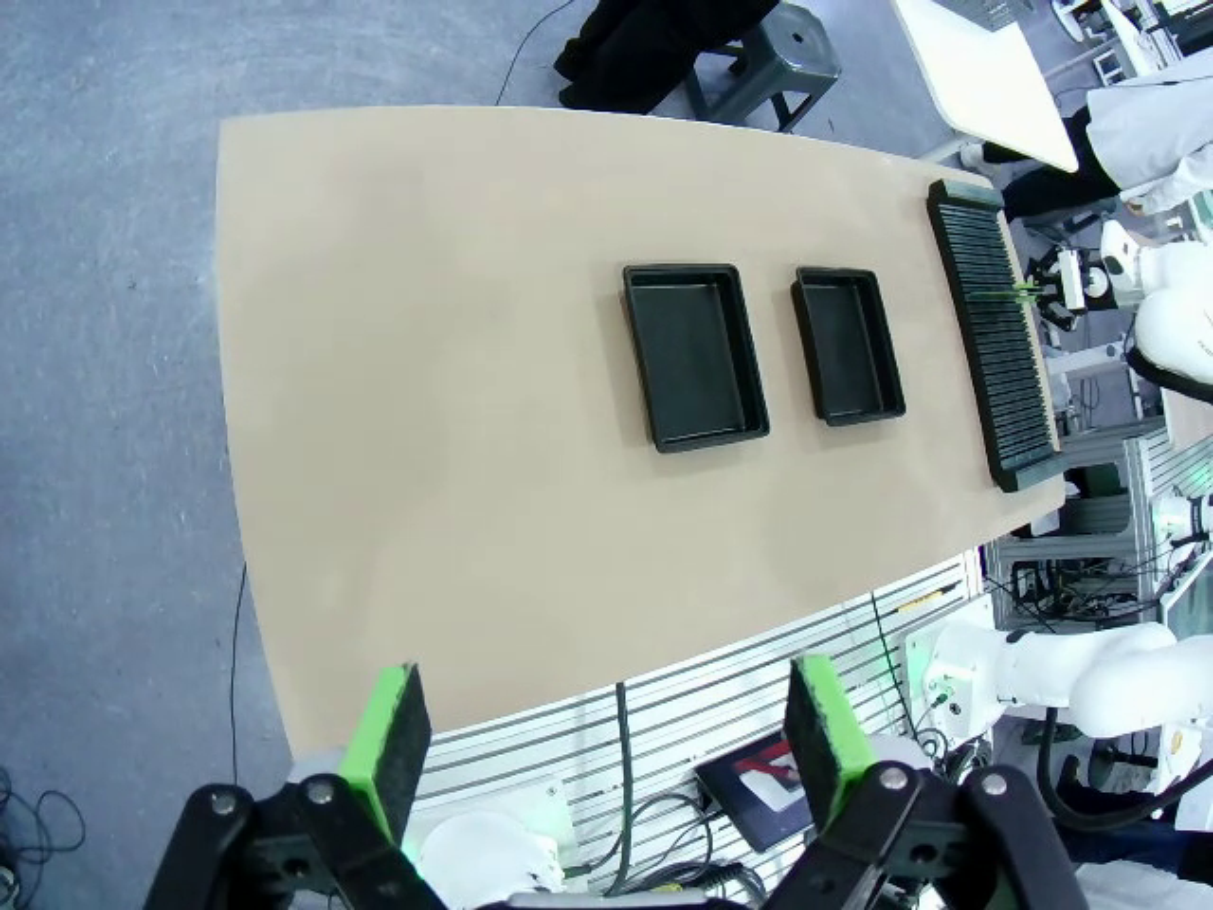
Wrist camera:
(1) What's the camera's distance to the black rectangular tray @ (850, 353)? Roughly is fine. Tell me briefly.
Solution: Depth: 807 mm.
